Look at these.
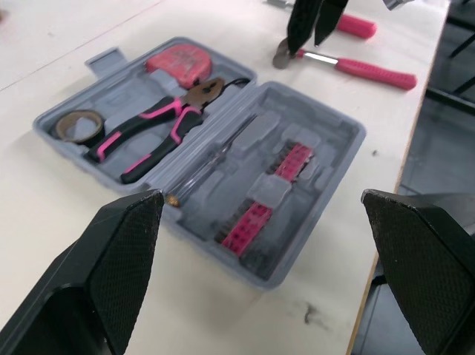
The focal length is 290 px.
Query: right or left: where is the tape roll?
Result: left
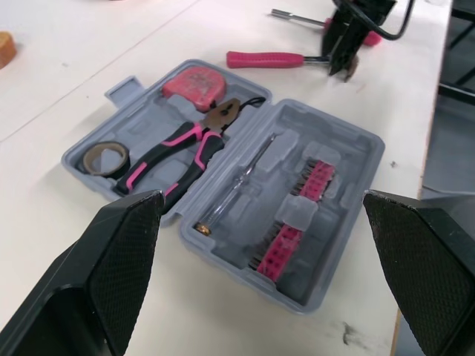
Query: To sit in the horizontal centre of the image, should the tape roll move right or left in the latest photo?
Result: right
